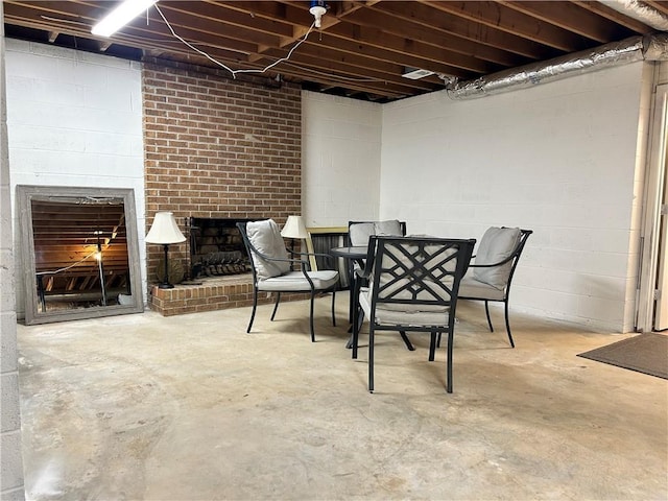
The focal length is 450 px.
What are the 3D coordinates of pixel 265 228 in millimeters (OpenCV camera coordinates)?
(-586, -192, 3891)

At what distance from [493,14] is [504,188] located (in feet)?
6.44

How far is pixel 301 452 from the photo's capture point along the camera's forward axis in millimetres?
2004

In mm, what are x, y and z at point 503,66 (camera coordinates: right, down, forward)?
(1783, -1936, 4773)

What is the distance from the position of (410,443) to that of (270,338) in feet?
6.05

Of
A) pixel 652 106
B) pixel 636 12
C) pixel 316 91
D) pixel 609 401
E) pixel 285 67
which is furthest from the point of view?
pixel 316 91

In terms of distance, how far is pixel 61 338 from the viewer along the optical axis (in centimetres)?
365

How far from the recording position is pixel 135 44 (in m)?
4.07

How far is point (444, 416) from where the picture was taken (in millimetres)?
2355

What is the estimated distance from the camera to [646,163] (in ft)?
12.8

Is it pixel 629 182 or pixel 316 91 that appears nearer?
pixel 629 182

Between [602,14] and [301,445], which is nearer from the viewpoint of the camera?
[301,445]

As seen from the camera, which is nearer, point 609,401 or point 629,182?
point 609,401

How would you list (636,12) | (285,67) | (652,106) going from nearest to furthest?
(636,12) → (652,106) → (285,67)

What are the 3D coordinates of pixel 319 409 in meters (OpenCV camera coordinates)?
(-0.08, 0.85, 2.42)

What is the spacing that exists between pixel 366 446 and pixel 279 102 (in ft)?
14.6

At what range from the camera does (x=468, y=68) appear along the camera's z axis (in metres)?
4.71

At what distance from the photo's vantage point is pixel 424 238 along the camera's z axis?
2643 millimetres

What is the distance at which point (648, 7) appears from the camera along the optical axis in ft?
10.2

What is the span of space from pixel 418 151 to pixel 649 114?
8.58ft

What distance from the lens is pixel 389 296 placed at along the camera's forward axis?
2695 mm

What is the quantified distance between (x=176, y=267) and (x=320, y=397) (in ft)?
9.13

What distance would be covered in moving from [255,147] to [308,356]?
2.99 metres
